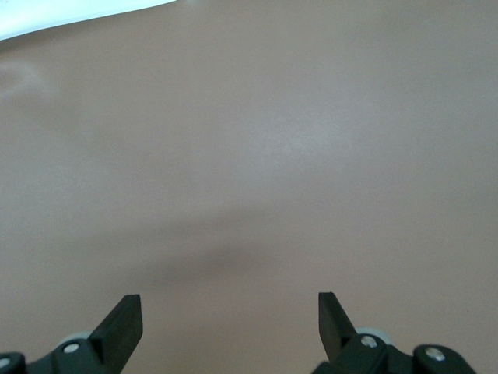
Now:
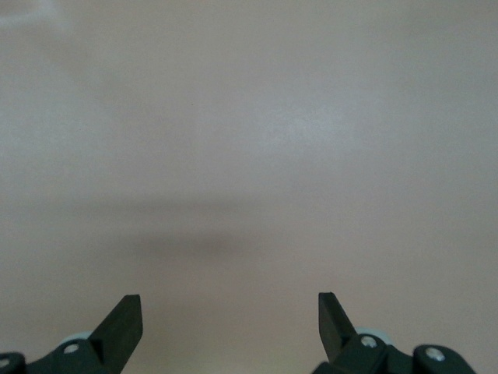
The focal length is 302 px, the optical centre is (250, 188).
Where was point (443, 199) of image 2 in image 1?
[458, 192]
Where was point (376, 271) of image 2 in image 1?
[402, 278]
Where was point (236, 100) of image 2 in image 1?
[228, 130]
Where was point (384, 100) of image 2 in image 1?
[375, 103]
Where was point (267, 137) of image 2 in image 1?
[265, 162]
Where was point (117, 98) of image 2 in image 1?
[111, 150]
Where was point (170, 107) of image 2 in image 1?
[164, 150]
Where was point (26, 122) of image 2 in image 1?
[26, 189]
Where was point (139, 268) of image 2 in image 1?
[159, 316]
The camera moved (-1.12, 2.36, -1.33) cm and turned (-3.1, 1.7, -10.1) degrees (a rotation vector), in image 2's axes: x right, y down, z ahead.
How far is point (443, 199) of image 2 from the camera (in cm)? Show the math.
In image 1: (458, 192)
Lens distortion: small
With the camera's turn undone = (458, 192) rotated by (3.1, -1.7, 10.1) degrees = (442, 211)
Shift in y = 211 − 199 = 12 px
Pixels from centre = 211 − 188 = 23 px
Depth = (focal length × move down − pixels from centre × move ahead) / shift = (302 × 2.36 − 23 × (-1.33)) / 12 = (712.72 − (-30.59)) / 12 = 743.31 / 12 = 61.9 cm
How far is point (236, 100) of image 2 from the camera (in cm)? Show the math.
In image 1: (228, 130)
Lens distortion: small
With the camera's turn undone = (228, 130) rotated by (3.1, -1.7, 10.1) degrees = (231, 109)
Shift in y = 109 − 100 = 9 px, too small to triangulate
Depth ≈ 62.4 cm
